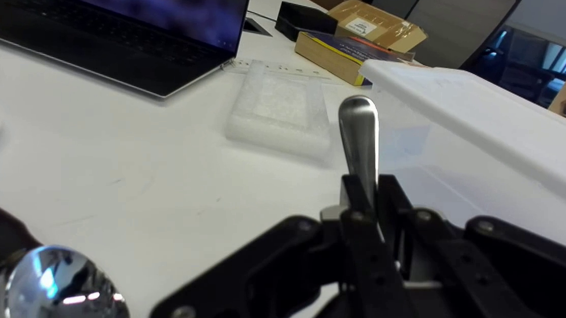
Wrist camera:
* **distance camera to the silver spoon @ (x=359, y=129):** 176 mm
* **est. distance the scoop @ (x=63, y=295) to point (x=175, y=162):** 180 mm
* **further back: the scoop @ (x=63, y=295) or point (x=106, y=127):** point (x=106, y=127)
